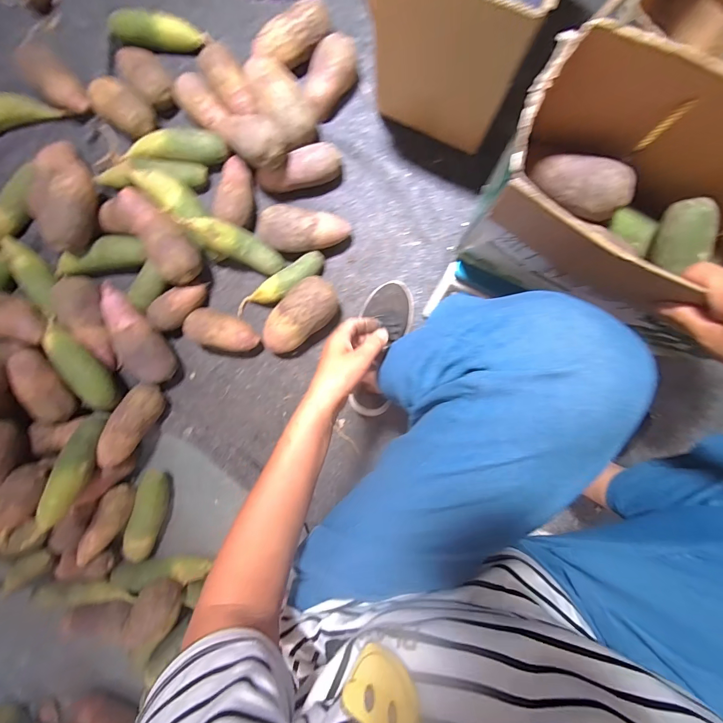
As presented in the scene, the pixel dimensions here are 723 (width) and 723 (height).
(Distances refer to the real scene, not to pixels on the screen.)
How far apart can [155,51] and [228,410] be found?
2.331ft

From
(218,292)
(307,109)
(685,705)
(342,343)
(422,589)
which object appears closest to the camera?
(685,705)

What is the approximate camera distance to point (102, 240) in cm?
68.6

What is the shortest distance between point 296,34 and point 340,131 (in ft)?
0.54

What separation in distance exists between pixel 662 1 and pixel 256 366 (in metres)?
0.98

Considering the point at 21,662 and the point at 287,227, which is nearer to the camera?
the point at 287,227

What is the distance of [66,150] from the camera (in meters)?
0.67

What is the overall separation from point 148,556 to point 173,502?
4.51 inches

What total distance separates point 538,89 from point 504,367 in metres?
0.25

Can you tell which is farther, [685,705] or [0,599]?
[0,599]

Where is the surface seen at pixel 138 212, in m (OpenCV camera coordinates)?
(-0.385, -0.258, 0.615)

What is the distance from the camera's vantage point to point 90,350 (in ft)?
2.24

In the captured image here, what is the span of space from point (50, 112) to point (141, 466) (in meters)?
0.74

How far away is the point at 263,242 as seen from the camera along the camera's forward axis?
0.64 m

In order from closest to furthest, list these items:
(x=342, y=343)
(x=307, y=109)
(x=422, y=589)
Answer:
(x=422, y=589) < (x=342, y=343) < (x=307, y=109)

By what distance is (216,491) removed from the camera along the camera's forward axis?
719mm

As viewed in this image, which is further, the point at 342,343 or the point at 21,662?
the point at 21,662

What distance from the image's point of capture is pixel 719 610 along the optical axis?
0.31 metres

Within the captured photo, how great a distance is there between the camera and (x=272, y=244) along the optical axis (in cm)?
64.2

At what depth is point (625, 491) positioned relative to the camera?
47.2 cm

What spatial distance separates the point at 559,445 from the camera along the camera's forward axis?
0.22 m

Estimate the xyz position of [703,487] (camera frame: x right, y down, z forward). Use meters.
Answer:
(0.367, 0.135, 0.382)

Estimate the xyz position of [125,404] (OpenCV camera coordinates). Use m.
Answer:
(-0.442, 0.081, 0.668)
